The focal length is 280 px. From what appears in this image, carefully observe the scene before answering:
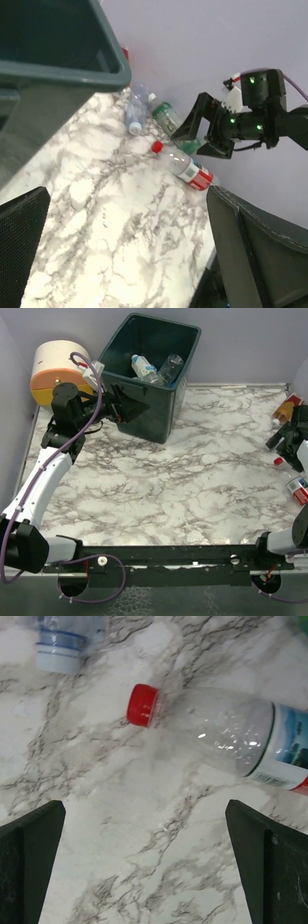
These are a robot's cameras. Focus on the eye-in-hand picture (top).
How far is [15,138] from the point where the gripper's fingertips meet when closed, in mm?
147

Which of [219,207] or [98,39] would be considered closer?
[219,207]

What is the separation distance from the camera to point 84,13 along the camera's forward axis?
249 millimetres

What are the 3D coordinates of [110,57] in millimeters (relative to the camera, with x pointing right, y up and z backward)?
(-37, 80, -230)

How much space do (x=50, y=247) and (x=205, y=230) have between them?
43.0cm

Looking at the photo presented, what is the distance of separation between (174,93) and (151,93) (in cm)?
6.9

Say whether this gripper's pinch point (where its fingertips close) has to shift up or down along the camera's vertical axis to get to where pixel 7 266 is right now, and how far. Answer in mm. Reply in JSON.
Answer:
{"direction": "down", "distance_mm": 21}

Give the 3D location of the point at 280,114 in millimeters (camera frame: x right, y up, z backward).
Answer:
(217, 68, -489)

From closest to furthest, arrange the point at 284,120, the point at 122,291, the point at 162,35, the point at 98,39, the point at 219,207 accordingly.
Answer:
the point at 219,207 → the point at 98,39 → the point at 284,120 → the point at 122,291 → the point at 162,35

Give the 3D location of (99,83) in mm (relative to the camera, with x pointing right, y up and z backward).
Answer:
(-39, 51, -198)

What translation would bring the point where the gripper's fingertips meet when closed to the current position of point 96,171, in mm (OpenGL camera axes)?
(-112, -17, -459)

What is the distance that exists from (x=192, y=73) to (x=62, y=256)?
597 millimetres

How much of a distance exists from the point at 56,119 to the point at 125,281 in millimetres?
388

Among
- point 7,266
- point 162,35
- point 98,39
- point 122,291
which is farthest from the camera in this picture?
point 162,35

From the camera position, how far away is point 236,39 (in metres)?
0.723

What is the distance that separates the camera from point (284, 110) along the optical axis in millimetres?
498

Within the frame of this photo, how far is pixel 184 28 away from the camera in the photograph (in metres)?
0.768

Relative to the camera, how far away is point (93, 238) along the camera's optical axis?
0.519 metres

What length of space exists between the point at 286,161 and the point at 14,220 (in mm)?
807

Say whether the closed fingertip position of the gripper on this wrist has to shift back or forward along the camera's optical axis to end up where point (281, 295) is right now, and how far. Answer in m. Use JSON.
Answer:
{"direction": "back", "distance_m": 0.072}

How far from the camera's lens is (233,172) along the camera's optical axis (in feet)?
2.872

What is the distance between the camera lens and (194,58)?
79.0 cm

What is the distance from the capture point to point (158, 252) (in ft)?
1.985

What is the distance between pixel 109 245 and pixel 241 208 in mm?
469

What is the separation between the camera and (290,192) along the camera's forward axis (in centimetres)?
82.3

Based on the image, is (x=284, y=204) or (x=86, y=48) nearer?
(x=86, y=48)
